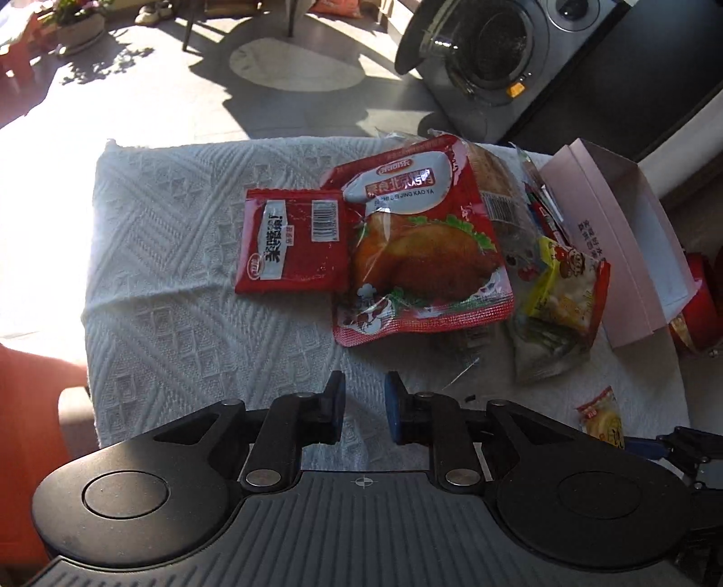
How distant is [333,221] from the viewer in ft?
0.622

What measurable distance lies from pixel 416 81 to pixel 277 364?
1480 millimetres

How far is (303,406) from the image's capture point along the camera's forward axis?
0.096 metres

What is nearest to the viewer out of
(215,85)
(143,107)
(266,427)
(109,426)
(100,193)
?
(266,427)

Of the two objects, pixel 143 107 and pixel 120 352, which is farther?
pixel 143 107

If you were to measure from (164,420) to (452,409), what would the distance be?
132 mm

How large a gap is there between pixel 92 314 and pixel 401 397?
160 mm

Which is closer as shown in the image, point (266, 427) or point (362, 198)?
point (266, 427)

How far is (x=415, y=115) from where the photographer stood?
1124 millimetres

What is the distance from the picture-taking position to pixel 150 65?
84.9 centimetres

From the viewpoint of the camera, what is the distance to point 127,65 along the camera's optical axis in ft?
2.693

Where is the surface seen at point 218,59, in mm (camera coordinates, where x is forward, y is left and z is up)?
(946, 544, 902)

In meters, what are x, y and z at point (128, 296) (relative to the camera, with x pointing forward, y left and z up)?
(0.147, 0.123, 0.002)

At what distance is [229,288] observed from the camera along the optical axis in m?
0.168

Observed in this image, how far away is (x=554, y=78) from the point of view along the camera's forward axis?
696 mm

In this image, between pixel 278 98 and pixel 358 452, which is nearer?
pixel 358 452

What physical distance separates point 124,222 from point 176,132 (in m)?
0.873

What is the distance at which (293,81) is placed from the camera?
1003mm

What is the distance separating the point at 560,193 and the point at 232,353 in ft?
1.055

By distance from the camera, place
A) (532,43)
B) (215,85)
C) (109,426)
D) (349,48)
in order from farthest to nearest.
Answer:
(349,48) → (215,85) → (532,43) → (109,426)

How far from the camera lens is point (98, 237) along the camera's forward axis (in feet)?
0.492

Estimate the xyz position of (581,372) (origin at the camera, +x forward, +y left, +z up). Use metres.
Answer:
(0.233, -0.181, -0.060)

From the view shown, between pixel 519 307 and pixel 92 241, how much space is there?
0.269 meters
